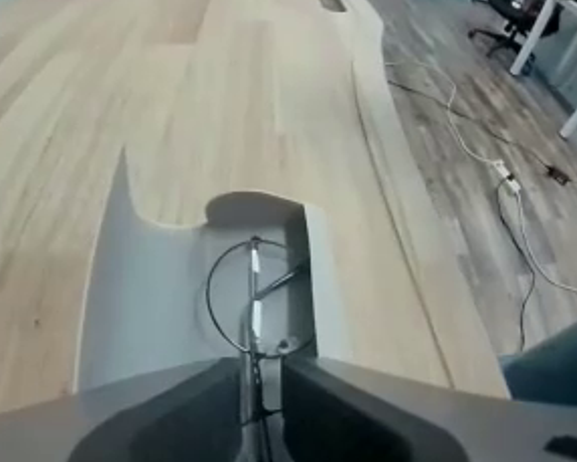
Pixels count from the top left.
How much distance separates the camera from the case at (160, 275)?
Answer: 14 centimeters
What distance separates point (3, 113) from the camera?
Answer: 18 centimeters
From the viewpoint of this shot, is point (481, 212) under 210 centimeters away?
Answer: Yes
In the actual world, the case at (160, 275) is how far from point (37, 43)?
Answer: 34 centimeters
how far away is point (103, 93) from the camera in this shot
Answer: 20 centimeters
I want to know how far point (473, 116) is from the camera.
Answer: 149 centimeters
